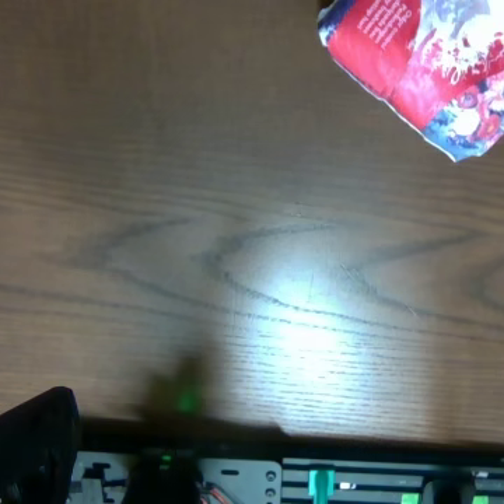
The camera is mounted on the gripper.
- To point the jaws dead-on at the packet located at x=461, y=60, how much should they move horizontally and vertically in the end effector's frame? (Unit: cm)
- You'd move 9.2 cm right and 5.8 cm up.
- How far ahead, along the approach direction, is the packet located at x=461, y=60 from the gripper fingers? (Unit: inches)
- It's 7.8 in.
